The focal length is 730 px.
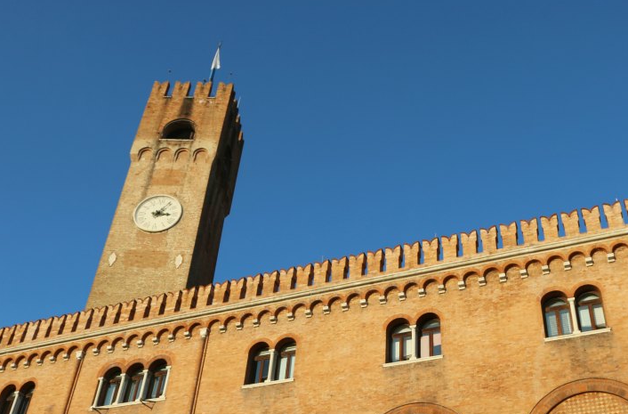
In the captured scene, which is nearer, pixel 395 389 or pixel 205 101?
pixel 395 389

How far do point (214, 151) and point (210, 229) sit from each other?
2754mm

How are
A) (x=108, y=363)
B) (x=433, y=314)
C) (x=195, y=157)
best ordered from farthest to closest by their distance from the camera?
(x=195, y=157)
(x=108, y=363)
(x=433, y=314)

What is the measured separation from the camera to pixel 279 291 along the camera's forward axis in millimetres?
17555

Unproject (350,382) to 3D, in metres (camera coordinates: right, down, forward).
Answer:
(0.77, 3.66, 15.14)

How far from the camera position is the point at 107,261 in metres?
24.0

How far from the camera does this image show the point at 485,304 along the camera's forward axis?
15.0 m

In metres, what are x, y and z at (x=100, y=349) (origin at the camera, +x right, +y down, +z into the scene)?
(-5.40, 3.63, 19.02)

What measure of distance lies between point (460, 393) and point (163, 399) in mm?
7028

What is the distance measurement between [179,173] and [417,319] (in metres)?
13.3

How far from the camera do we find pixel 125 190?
2619 centimetres

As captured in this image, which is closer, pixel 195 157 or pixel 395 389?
pixel 395 389

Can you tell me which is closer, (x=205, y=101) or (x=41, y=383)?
(x=41, y=383)

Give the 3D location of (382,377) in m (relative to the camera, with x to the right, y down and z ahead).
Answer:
(1.40, 3.51, 14.88)

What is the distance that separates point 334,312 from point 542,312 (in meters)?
4.69

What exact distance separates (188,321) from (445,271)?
6521mm

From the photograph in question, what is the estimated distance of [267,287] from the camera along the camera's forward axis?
58.7ft

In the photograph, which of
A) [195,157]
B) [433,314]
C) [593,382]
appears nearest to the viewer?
[593,382]

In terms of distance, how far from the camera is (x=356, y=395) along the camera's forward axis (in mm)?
14878

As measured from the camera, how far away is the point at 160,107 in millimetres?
28929

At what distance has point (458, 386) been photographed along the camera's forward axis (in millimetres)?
13986

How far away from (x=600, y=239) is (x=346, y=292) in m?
5.67

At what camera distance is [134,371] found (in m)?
18.3
